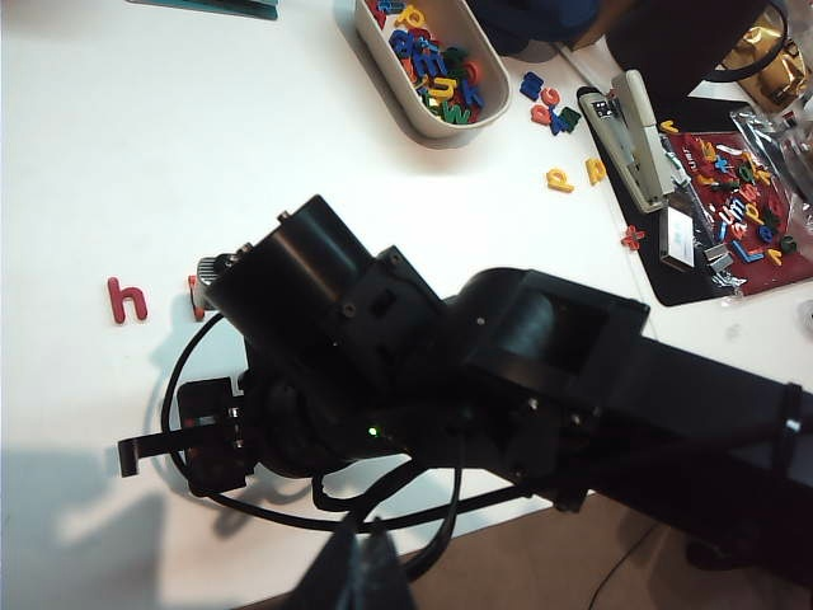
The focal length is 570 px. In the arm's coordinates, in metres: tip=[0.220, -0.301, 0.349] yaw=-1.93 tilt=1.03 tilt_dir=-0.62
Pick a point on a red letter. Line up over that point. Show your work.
Red letter: at (131, 292)
Spot straight below the gripper: (183, 579)
Offset right in the image: about -0.069 m
Offset up in the image: about 0.176 m
Image right, in the arm's axes = (cos(yaw), sin(yaw)) = (cos(-1.93), sin(-1.93)) = (-0.352, -0.936)
Image up, in the arm's axes = (-sin(yaw), cos(yaw)) = (0.936, -0.352)
Move = offset right * image right + offset up * image up = -0.069 * (-0.352, -0.936) + 0.176 * (0.936, -0.352) = (0.189, 0.003) m
Target = tip + move = (0.220, -0.301) + (0.189, 0.003) = (0.409, -0.298) m
Length of the move = sqrt(0.189^2 + 0.003^2) = 0.189 m
Already lined up (within 0.02 m)? 0.189 >= 0.02, so no
